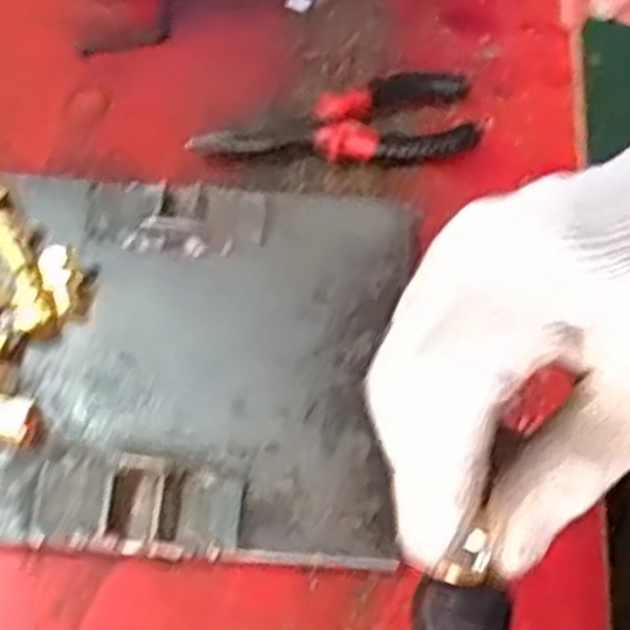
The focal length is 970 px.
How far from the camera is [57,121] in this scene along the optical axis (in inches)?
21.99

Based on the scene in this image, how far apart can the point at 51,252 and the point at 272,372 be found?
0.123m

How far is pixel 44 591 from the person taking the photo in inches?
17.62

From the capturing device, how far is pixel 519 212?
10.83 inches

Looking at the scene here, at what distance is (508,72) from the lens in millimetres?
577

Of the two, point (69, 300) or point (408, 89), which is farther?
point (408, 89)

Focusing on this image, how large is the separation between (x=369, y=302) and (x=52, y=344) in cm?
15.9

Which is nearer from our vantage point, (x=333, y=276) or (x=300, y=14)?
(x=333, y=276)

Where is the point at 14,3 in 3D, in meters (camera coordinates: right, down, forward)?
(-0.178, -0.185, 0.588)

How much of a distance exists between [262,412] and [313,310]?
0.196 feet

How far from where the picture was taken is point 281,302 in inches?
19.51

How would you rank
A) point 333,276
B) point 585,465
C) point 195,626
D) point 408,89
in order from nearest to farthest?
1. point 585,465
2. point 195,626
3. point 333,276
4. point 408,89

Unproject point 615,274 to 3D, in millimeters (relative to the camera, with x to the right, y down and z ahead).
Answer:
(80, -11, 254)

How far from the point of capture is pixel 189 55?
58.0cm

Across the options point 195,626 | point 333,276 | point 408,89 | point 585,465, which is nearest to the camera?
point 585,465

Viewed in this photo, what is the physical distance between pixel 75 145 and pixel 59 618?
0.850 ft

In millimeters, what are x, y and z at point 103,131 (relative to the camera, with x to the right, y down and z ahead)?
(-119, -104, 557)

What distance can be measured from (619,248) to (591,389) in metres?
0.041

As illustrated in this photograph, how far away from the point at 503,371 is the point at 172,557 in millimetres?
246

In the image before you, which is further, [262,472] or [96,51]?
[96,51]

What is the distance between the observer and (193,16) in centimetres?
58.9

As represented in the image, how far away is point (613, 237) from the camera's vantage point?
260mm

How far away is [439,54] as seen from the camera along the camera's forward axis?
585 millimetres
